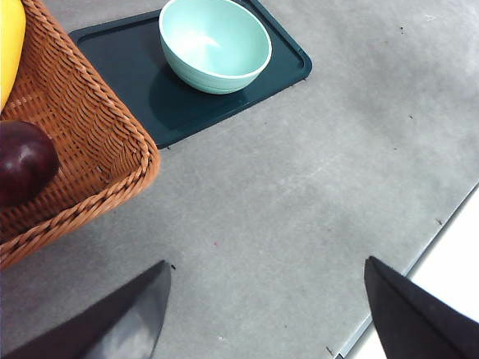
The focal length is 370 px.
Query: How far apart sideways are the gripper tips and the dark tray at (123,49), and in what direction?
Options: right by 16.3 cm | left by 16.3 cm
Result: left by 16.3 cm
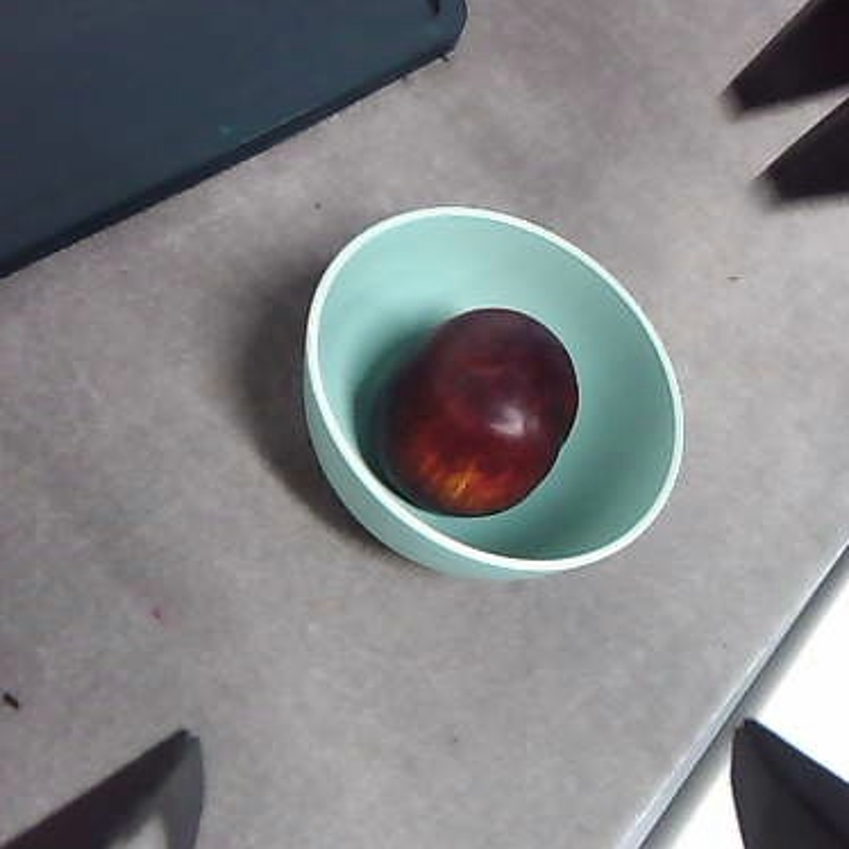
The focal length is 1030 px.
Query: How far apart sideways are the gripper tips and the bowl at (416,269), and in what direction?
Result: Left by 1.9 cm.
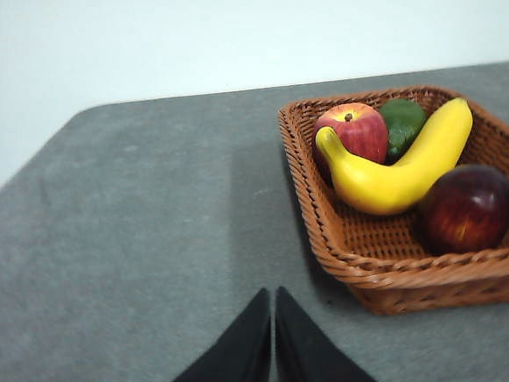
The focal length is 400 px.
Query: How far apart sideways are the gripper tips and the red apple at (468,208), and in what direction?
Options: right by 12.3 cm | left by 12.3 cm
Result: right by 12.3 cm
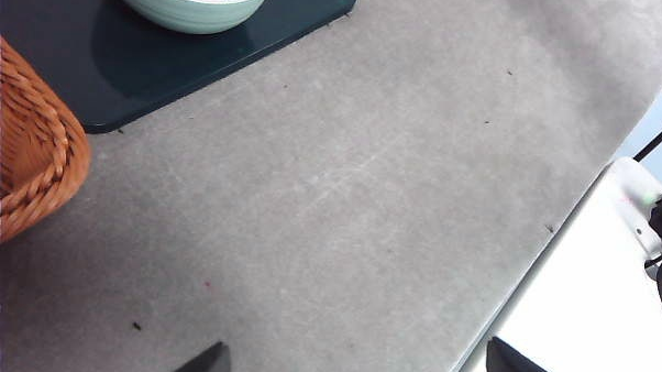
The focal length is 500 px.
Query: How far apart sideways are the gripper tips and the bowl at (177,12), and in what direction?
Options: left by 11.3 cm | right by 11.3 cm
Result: left by 11.3 cm
